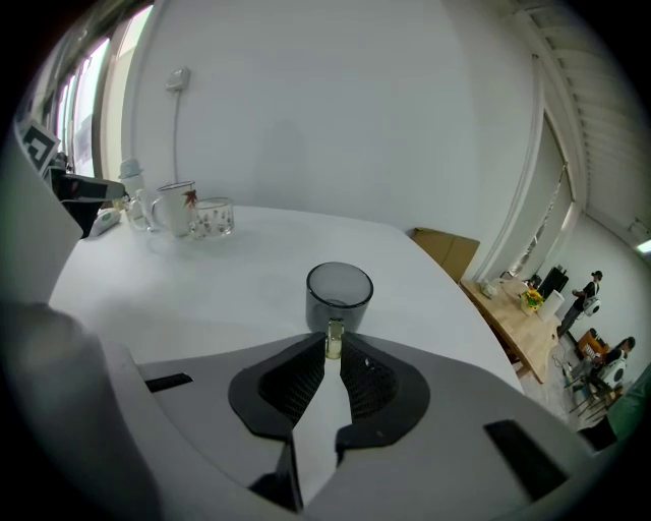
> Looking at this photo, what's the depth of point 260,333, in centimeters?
12.4 centimeters
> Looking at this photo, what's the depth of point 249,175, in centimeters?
47.8 centimeters
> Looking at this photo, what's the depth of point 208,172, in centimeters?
44.4 centimeters
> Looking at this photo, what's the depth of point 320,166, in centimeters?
49.2 centimeters
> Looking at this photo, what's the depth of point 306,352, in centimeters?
8.1 centimeters
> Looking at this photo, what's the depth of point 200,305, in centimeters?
13.2 centimeters
